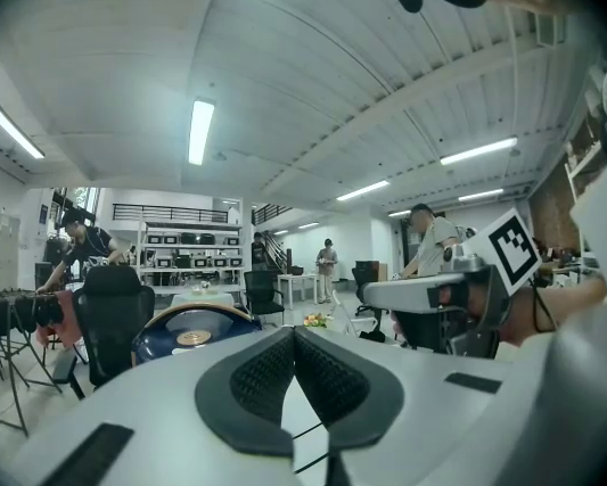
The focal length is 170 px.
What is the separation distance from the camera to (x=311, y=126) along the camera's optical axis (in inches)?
80.07

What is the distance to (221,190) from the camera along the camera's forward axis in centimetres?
346.7

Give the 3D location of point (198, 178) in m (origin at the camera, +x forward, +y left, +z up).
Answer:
(3.044, 2.129, 1.346)

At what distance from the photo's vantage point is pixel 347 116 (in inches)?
72.66

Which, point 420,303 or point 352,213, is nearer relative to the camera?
point 420,303

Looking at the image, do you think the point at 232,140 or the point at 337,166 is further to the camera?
the point at 337,166

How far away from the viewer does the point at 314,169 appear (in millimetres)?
3154

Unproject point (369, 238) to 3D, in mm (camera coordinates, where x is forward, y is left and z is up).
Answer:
(5006, -1982, 140)

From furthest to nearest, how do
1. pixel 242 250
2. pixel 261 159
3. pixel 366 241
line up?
pixel 366 241
pixel 242 250
pixel 261 159

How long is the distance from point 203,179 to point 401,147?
3.733m

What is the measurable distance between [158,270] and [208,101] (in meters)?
2.627

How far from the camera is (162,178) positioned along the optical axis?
2694 mm

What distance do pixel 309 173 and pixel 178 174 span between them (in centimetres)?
244.9

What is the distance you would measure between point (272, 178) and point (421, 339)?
12.112 feet

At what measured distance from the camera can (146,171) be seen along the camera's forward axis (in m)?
2.316

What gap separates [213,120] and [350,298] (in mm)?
4578

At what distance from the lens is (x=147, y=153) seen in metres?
1.878

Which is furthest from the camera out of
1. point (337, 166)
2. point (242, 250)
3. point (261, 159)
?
point (242, 250)

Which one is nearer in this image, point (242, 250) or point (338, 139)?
point (338, 139)

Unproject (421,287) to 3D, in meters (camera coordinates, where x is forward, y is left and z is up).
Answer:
(0.150, -0.118, -0.043)

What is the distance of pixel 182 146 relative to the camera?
1.951 meters

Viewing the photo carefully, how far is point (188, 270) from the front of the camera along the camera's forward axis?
263.2 centimetres

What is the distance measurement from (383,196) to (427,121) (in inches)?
114.40
